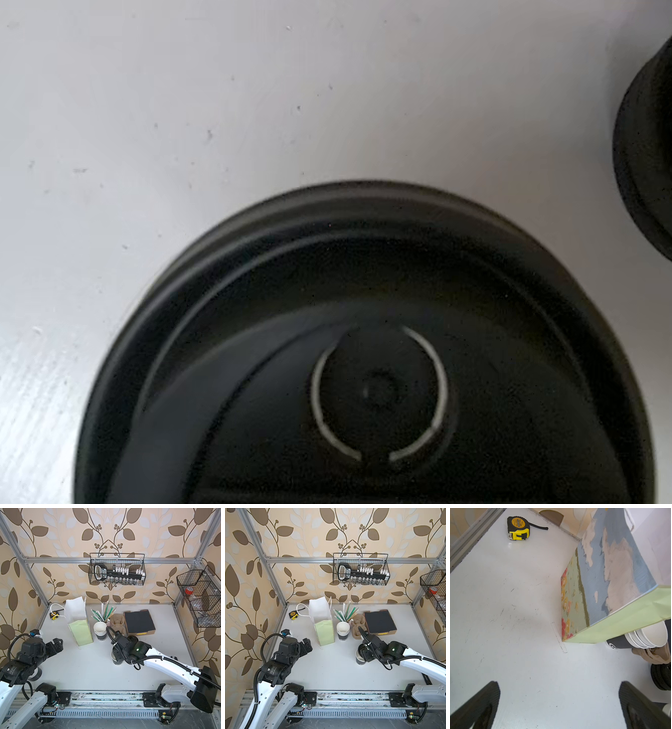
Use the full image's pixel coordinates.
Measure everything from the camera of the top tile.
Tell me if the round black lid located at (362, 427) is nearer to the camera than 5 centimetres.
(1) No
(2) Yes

1

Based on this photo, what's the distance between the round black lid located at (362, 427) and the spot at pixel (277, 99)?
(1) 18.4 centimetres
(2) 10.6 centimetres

1

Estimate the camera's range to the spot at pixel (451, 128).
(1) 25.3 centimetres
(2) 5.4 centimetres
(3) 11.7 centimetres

1

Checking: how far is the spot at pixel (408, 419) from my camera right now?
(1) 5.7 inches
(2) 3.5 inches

2

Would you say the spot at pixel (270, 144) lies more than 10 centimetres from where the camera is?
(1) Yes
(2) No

1

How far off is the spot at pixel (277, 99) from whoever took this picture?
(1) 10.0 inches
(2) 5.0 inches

1

